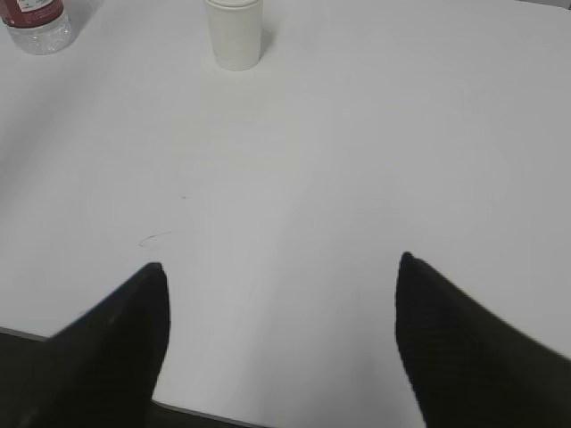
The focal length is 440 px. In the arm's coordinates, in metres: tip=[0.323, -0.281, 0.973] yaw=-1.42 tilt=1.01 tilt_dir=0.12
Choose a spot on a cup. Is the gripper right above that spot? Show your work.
Cup: at (235, 20)
Where the gripper would land: (265, 406)
Error right in the picture: about -0.034 m
Error up in the picture: about 0.341 m
Picture right, in the arm's axes = (cos(yaw), sin(yaw)) = (cos(-1.42), sin(-1.42)) = (0.150, -0.989)
Picture up, in the arm's axes = (-sin(yaw), cos(yaw)) = (0.989, 0.150)
Move = error right * picture right + error up * picture up = -0.034 * (0.150, -0.989) + 0.341 * (0.989, 0.150) = (0.332, 0.085) m
Goal = tip + move = (0.323, -0.281) + (0.332, 0.085) = (0.655, -0.196) m
Length of the move = sqrt(0.332^2 + 0.085^2) = 0.343 m
Lined up (within 0.02 m)? 0.343 >= 0.02, so no
